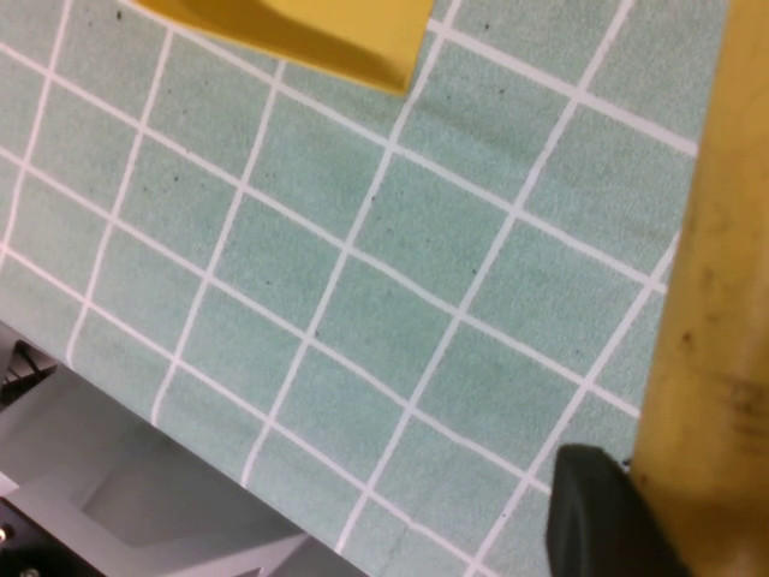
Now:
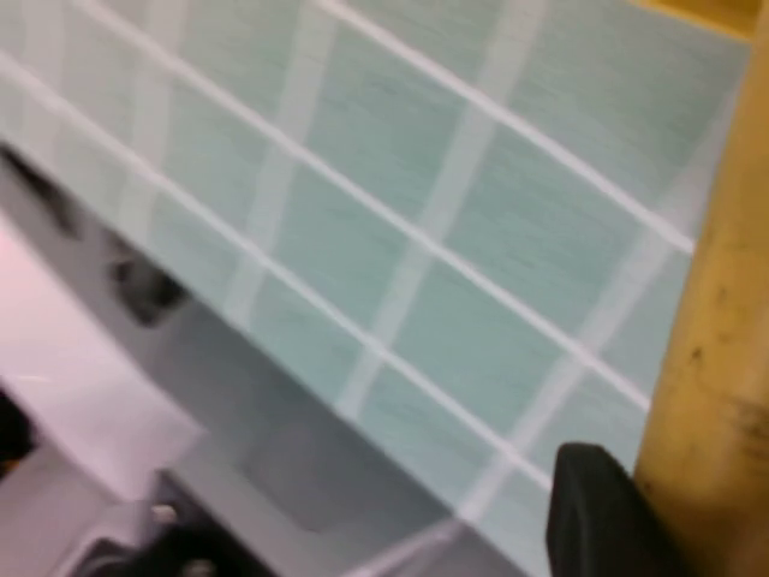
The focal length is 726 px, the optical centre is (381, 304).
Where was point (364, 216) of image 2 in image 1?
[155, 262]
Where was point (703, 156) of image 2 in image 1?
[348, 199]
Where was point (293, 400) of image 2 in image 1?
[126, 462]
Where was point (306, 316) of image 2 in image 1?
[119, 345]
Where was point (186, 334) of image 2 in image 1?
[28, 423]
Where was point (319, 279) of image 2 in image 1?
[126, 314]
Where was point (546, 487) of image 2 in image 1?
[296, 442]
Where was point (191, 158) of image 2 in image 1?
[26, 234]
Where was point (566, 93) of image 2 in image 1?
[270, 167]
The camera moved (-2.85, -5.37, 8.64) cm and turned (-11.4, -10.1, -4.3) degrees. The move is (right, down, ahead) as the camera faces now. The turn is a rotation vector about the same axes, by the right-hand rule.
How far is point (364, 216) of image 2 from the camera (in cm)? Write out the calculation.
Match in image 1: (155, 262)
Lens distortion: small
Without the rotation = (155, 262) rotated by (11.4, 10.1, 4.3) degrees = (294, 105)
Disparity in y = 105 - 216 = -111 px
Pixels from centre = 105 - 304 = -199 px
Depth = (focal length * move down - pixels from centre * move ahead) / disparity = (726 * (-5.37) - (-199) * 8.64) / (-111) = (-3898.62 - (-1719.36)) / (-111) = -2179.26 / (-111) = 19.6 cm
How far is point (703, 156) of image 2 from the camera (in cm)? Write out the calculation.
Match in image 1: (348, 199)
Lens distortion: small
Without the rotation = (348, 199) rotated by (11.4, 10.1, 4.3) degrees = (493, 46)
Disparity in x = 493 - 703 = -210 px
Pixels from centre = 493 - 381 = 112 px
Depth = (focal length * move right - pixels from centre * move ahead) / disparity = (726 * (-2.85) - 112 * 8.64) / (-210) = (-2069.1 - 967.68) / (-210) = -3036.78 / (-210) = 14.5 cm
